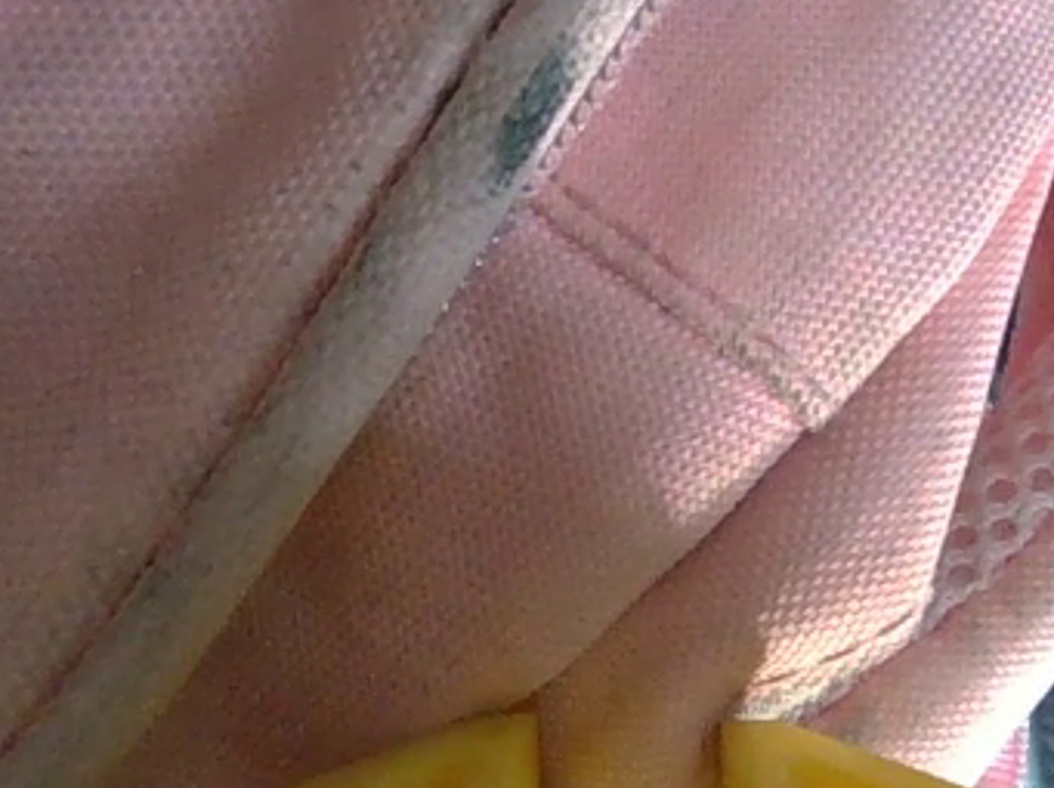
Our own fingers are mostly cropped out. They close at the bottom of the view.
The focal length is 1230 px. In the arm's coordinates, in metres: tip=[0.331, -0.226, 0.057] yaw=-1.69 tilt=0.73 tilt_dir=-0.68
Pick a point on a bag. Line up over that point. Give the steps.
Bag: at (375, 143)
Where the gripper would land: (624, 780)
Error right in the image ≈ -0.025 m
Error up in the image ≈ 0.042 m
Image right, in the arm's axes = (cos(yaw), sin(yaw)) = (cos(-1.69), sin(-1.69)) = (-0.119, -0.993)
Image up, in the arm's axes = (-sin(yaw), cos(yaw)) = (0.993, -0.119)
Move = error right × image right + error up × image up = -0.025 × (-0.119, -0.993) + 0.042 × (0.993, -0.119) = (0.045, 0.020) m
Target = tip + move = (0.331, -0.226) + (0.045, 0.020) = (0.376, -0.206) m
Length of the move = √(0.045² + 0.020²) = 0.049 m
Already lined up (within 0.02 m)? 0.049 ≥ 0.02, so no
